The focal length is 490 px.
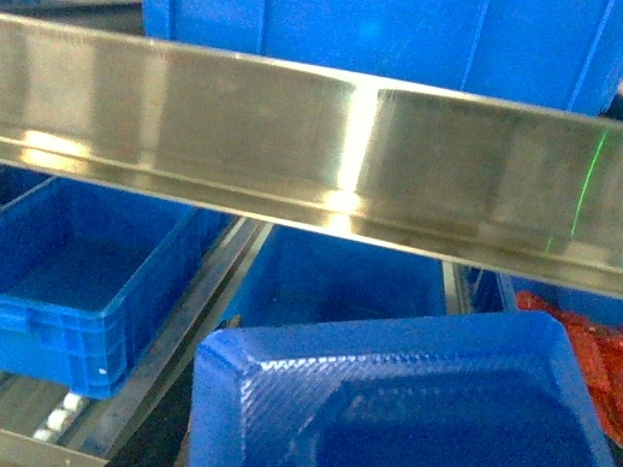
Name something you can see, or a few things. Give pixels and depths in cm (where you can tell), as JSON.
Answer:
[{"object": "steel rail", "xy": [301, 136], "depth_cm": 28.1}, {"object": "empty blue bin", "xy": [346, 283]}]

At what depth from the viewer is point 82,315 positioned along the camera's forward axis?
0.639 metres

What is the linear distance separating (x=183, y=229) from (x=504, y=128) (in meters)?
0.737

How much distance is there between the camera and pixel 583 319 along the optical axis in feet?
2.910

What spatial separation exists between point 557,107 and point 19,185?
41.26 inches

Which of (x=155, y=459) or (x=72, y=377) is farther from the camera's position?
(x=72, y=377)

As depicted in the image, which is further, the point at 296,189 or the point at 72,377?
the point at 72,377

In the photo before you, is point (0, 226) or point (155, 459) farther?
point (0, 226)

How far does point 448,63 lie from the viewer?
0.986 ft

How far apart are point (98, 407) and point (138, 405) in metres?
0.075

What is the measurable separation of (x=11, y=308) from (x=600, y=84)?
713mm

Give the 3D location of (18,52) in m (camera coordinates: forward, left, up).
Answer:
(0.296, 0.180, 0.112)

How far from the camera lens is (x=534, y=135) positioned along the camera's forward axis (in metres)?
0.255

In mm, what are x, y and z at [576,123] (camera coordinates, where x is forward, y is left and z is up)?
(249, -136, 57)

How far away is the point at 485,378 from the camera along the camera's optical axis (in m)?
0.064

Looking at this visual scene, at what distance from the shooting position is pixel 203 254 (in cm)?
108.3

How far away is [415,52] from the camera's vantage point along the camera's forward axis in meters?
0.302

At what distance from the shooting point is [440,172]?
0.901 ft
